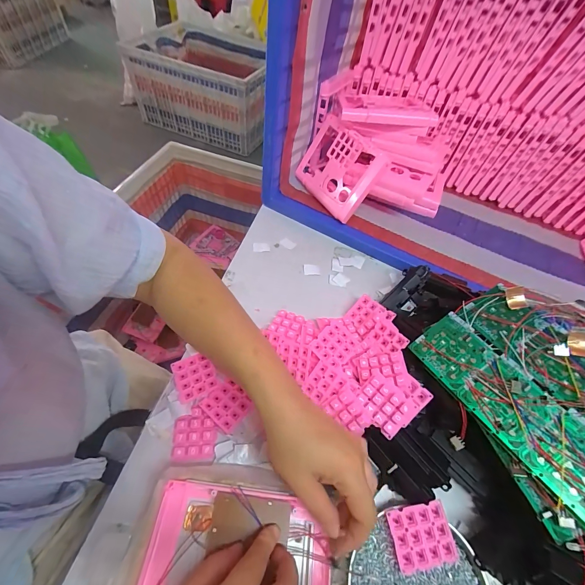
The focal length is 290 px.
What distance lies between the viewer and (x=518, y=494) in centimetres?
29.7

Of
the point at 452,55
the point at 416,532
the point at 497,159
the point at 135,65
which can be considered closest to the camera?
the point at 416,532

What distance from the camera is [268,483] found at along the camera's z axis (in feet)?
0.983

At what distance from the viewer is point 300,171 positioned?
0.604 m

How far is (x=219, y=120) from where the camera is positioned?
175.5cm

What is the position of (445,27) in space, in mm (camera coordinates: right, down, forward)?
(267, -461, 509)

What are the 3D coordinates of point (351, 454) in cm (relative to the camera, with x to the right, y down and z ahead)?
(5.1, 13.8, 25.0)

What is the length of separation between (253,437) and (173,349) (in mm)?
826

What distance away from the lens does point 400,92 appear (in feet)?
1.956

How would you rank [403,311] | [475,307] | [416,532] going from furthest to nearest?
[403,311] → [475,307] → [416,532]

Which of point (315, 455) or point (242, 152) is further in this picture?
point (242, 152)

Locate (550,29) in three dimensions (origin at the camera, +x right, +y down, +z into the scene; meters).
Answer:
(0.401, -0.409, 0.453)

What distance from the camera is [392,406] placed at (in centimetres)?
33.6

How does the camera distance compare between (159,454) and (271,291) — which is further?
(271,291)

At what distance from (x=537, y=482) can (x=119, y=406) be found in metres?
0.496

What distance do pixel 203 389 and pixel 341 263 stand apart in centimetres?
31.0

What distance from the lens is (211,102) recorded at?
1.721 m

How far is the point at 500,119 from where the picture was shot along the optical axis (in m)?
0.545

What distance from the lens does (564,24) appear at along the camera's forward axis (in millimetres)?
446

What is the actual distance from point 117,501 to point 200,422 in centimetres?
10.6

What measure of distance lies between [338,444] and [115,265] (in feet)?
0.834

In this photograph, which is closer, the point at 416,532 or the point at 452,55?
the point at 416,532

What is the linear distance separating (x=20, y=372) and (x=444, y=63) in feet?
2.497
